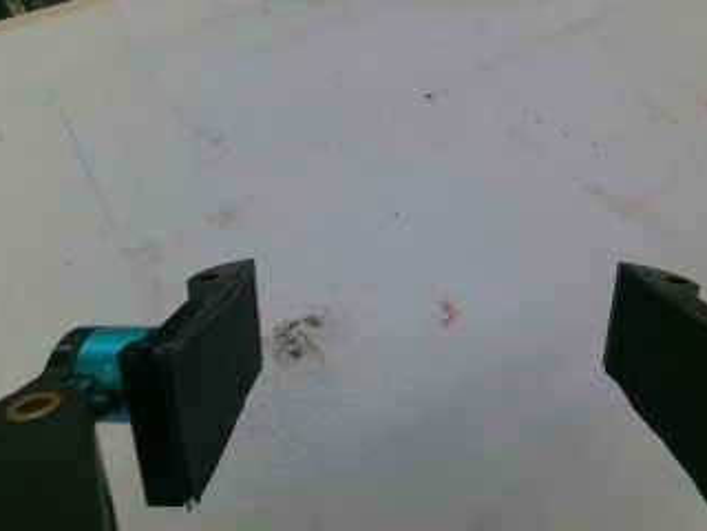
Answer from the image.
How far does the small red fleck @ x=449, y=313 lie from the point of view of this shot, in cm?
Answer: 17.4 cm.
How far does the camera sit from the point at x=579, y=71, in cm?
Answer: 28.1 cm.
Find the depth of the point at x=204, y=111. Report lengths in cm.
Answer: 27.6 cm.
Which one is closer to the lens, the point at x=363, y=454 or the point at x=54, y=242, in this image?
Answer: The point at x=363, y=454.
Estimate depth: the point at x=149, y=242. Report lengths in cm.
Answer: 21.1 cm.
